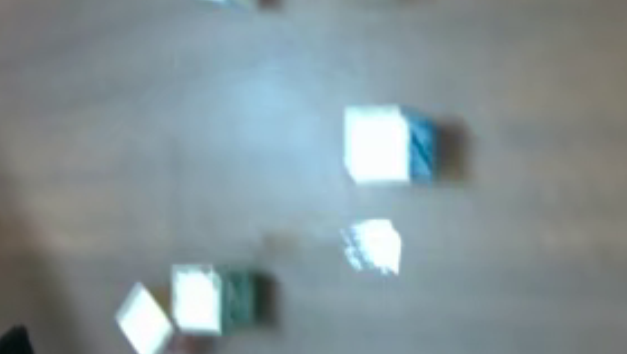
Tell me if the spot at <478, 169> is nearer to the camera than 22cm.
no

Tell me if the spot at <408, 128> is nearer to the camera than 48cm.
yes

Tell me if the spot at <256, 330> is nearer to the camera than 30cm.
no

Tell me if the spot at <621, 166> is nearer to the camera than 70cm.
yes

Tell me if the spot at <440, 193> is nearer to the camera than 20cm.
no

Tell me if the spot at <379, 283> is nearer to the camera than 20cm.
no

